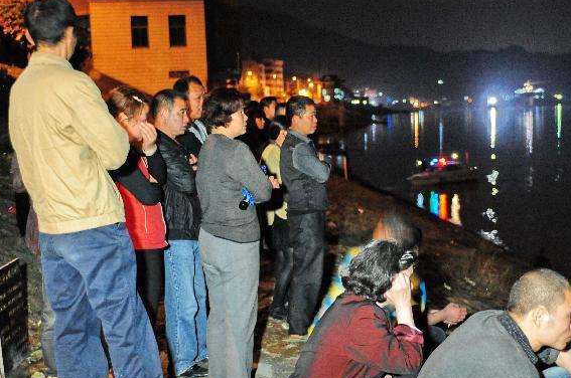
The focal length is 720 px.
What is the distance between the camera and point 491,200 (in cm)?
4602

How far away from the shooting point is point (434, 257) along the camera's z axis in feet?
45.9

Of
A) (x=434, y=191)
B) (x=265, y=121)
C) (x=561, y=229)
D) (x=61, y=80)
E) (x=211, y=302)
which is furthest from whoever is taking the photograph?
(x=434, y=191)

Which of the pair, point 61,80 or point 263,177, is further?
point 263,177

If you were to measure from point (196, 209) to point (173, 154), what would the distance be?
1.68ft

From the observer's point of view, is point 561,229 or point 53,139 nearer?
point 53,139

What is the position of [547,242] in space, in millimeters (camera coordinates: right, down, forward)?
(12577, 2580, 33780)

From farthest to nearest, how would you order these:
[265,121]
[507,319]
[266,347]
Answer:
[265,121]
[266,347]
[507,319]

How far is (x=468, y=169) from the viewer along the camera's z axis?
51.3m

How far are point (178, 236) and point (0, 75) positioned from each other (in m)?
20.7

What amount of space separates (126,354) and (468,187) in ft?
155

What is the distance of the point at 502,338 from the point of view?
3.26 meters

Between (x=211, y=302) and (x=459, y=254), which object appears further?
(x=459, y=254)

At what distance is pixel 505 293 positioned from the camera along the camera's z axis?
12.7 meters

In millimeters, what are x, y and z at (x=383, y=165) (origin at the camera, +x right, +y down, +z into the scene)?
(9611, -2313, 70290)

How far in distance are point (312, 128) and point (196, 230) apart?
1.46 meters

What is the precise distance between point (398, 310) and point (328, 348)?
0.47 meters

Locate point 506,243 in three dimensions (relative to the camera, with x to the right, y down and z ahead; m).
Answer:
(10.54, 2.62, 33.70)

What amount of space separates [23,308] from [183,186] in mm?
1948

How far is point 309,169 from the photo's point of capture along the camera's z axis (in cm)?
639

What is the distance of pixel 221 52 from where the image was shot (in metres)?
52.2

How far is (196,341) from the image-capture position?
20.0ft

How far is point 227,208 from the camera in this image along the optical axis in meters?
5.15
